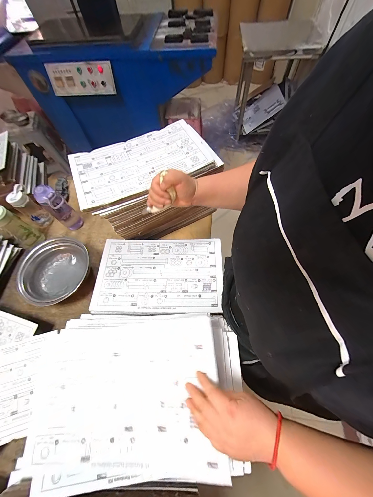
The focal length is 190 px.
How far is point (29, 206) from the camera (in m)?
0.755
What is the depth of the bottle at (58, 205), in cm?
74.4
